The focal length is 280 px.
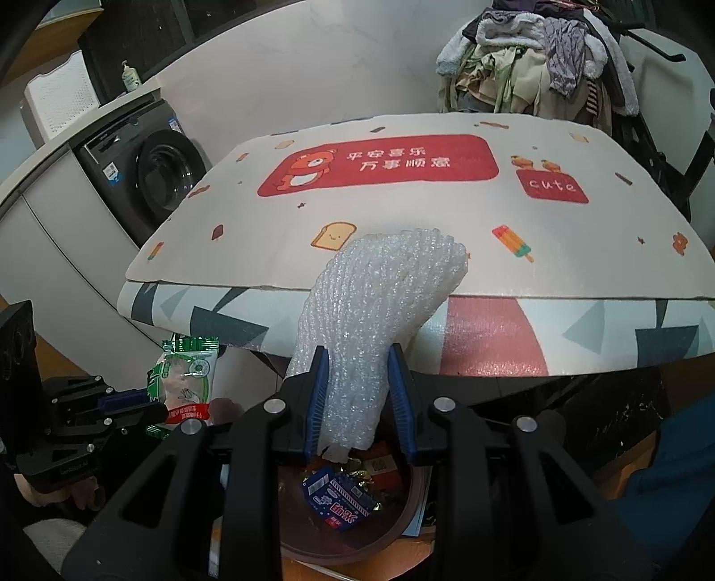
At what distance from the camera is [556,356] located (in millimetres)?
164

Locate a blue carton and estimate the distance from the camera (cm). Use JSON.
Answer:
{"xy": [340, 501], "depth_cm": 33.2}

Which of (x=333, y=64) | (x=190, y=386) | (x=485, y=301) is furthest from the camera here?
(x=333, y=64)

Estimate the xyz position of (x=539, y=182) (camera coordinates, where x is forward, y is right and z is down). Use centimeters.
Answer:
(28.5, 23.7, -13.6)

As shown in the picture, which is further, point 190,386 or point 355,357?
point 190,386

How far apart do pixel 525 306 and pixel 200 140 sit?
1.543m

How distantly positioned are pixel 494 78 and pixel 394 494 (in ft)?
3.530

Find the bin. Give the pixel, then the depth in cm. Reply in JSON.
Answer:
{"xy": [413, 505], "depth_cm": 23.2}

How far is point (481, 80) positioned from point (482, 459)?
1.000 meters

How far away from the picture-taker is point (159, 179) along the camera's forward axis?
97.5 centimetres

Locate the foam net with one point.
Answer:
[380, 312]

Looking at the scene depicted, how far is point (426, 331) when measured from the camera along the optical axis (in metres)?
0.205

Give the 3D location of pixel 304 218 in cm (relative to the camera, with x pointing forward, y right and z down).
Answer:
(33.4, -6.6, -8.4)

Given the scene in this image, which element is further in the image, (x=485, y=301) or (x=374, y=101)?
(x=374, y=101)

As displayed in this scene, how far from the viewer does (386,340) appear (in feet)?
0.403

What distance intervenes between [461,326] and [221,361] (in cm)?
86.7

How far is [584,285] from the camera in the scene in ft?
0.600

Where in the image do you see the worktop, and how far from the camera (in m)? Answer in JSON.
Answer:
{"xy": [491, 339], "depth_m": 0.187}

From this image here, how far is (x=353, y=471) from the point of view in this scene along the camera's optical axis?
380 mm

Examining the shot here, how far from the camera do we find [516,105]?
574 mm

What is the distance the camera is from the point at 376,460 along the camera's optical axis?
380 millimetres
